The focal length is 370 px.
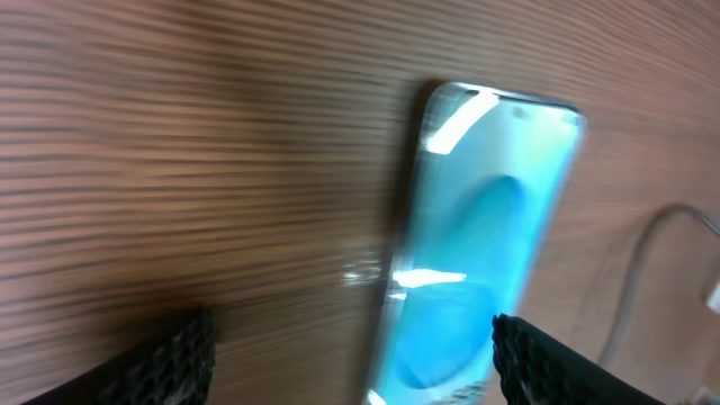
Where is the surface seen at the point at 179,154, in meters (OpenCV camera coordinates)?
(-0.040, -0.011, 0.080)

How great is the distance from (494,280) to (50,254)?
0.460 feet

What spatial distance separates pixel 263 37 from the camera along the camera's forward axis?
80 millimetres

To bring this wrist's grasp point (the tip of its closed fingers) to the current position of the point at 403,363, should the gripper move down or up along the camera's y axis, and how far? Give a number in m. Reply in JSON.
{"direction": "down", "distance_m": 0.029}

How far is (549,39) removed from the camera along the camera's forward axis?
0.125 m

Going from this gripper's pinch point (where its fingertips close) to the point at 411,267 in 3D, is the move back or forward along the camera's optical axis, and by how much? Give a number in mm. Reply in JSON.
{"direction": "forward", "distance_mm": 28}

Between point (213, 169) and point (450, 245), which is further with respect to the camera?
point (450, 245)

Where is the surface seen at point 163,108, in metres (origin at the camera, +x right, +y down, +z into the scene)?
(-0.041, -0.020, 0.075)

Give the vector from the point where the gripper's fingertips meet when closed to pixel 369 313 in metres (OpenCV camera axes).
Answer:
(0.004, 0.006, 0.036)

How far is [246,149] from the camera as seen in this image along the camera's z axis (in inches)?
3.43

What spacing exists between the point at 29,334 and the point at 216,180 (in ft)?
0.168

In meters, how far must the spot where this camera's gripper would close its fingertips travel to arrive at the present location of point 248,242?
0.037

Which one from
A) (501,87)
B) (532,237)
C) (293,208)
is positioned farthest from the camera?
(532,237)

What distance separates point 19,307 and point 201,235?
3.8 cm

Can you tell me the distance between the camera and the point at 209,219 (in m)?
0.089

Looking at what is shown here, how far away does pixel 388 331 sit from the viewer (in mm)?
134

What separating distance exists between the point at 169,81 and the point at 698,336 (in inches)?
25.25

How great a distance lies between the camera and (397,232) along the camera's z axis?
0.122 m

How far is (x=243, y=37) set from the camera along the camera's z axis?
78 millimetres

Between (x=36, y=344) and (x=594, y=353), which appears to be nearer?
(x=36, y=344)

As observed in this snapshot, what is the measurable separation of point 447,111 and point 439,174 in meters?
0.019

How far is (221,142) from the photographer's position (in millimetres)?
84

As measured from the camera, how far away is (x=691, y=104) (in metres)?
0.200

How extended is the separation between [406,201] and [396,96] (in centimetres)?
3.4

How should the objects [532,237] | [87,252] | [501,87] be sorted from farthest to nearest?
[532,237], [501,87], [87,252]

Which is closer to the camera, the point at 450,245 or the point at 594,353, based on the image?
the point at 450,245

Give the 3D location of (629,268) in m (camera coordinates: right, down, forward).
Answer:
(0.183, 0.044, 0.246)
